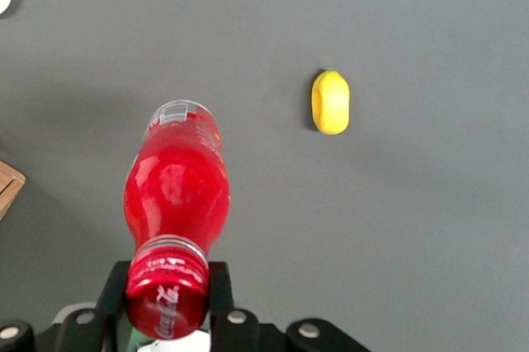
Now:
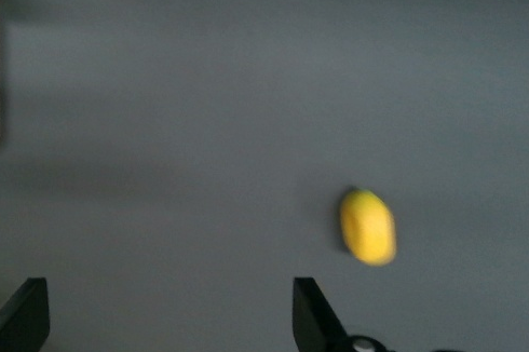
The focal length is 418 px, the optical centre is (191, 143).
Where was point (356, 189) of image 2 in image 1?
[326, 70]
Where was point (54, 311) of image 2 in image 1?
[58, 167]
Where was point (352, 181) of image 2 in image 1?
[321, 63]
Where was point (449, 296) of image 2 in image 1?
[399, 175]
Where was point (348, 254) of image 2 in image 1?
[314, 130]
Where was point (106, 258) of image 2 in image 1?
[104, 121]
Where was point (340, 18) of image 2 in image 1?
out of view
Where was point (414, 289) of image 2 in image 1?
[369, 167]
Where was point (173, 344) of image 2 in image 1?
hidden
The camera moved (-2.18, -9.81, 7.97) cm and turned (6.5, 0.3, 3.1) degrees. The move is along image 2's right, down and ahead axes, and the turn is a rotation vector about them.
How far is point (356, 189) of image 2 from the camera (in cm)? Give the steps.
Match in image 1: (326, 70)
Lens distortion: small
Without the rotation = (326, 70) rotated by (-6.5, -0.3, -3.1) degrees = (319, 111)
Parallax in y = 111 - 189 = -78 px
Pixels from centre = 111 - 143 = -32 px
Depth = (focal length · move down - pixels from centre · move ahead) / parallax = (418 · (-9.81) - (-32) · 7.97) / (-78) = (-4100.58 - (-255.04)) / (-78) = -3845.54 / (-78) = 49.3 cm
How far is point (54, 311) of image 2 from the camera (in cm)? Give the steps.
Match in image 1: (58, 167)
Lens distortion: small
Without the rotation = (58, 167) rotated by (-6.5, -0.3, -3.1) degrees = (57, 223)
Parallax in y = 223 - 311 = -88 px
Pixels from centre = 223 - 143 = 80 px
Depth = (focal length · move down - pixels from centre · move ahead) / parallax = (418 · (-9.81) - 80 · 7.97) / (-88) = (-4100.58 - 637.6) / (-88) = -4738.18 / (-88) = 53.8 cm
